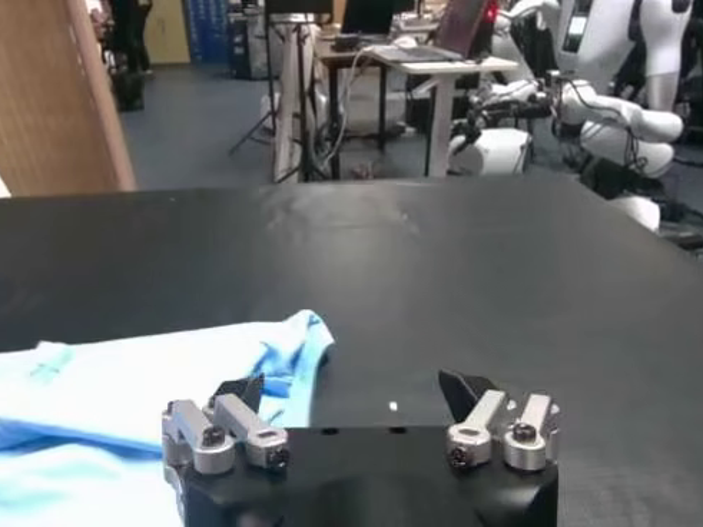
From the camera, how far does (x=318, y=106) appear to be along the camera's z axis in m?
2.364

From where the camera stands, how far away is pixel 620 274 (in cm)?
42.8

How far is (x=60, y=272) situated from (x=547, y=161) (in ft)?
10.350

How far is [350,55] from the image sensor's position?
2055mm

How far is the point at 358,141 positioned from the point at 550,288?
333.7 centimetres

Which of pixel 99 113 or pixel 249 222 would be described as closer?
pixel 249 222

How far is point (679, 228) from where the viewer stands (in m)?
2.188

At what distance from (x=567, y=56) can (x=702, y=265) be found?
1432mm

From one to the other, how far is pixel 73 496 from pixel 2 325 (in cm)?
20.4

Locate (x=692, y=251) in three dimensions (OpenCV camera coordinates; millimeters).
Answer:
(1464, -52, 2078)

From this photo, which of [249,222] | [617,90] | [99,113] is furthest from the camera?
[99,113]

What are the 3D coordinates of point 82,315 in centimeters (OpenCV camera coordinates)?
(-22.1, 4.3, 37.4)

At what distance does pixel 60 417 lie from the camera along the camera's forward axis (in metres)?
0.259

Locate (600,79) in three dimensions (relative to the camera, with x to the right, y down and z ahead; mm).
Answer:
(816, -603, 1583)

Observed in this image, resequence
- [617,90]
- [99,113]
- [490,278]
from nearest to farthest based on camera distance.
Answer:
[490,278]
[617,90]
[99,113]

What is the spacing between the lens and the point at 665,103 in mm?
1477

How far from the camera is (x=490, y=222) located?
0.516m

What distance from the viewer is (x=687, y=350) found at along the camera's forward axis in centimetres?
34.1

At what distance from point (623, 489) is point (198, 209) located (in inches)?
18.74

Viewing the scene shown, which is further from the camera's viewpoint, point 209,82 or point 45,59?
point 209,82

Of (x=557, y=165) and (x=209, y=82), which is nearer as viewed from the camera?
(x=557, y=165)

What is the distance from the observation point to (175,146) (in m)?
3.571

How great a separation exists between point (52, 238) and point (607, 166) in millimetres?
1950
